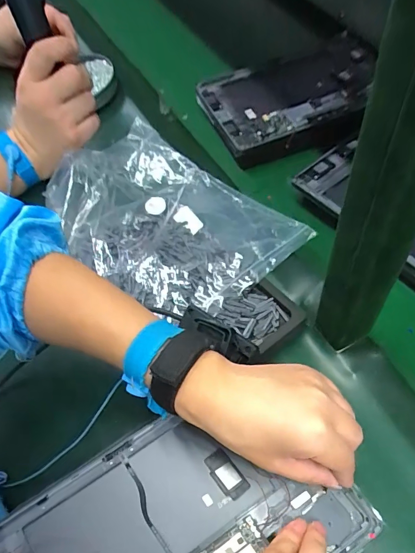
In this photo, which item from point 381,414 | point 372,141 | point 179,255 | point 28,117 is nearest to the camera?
point 372,141

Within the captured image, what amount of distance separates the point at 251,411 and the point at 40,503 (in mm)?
190

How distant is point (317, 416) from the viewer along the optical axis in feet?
0.70

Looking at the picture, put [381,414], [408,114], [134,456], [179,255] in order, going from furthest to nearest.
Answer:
[179,255] → [381,414] → [134,456] → [408,114]

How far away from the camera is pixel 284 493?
24.8 centimetres

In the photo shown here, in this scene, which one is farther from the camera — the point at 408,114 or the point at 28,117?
the point at 28,117

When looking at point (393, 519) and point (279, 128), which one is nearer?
point (393, 519)

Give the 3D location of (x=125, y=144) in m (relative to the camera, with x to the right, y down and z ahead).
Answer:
(-0.099, -0.146, 0.586)

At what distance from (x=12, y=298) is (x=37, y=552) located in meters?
0.19

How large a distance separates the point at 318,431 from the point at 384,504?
5.82 inches

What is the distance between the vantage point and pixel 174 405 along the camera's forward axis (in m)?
0.25

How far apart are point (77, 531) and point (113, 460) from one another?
5.9cm

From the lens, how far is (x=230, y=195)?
533 millimetres

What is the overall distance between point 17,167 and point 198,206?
23.6 centimetres

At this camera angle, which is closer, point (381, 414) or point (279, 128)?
point (381, 414)

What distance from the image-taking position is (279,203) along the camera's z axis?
54.1 centimetres

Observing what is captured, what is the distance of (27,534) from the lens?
25.5 centimetres

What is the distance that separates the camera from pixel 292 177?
1.734ft

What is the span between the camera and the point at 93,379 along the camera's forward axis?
1.302 ft

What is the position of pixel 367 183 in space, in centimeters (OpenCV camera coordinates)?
(10.1, -4.9, 25.9)

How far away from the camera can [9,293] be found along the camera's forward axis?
0.28 meters

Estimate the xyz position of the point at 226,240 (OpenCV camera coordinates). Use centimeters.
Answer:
(2.6, -2.6, 46.2)

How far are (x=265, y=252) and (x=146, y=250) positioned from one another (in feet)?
0.43
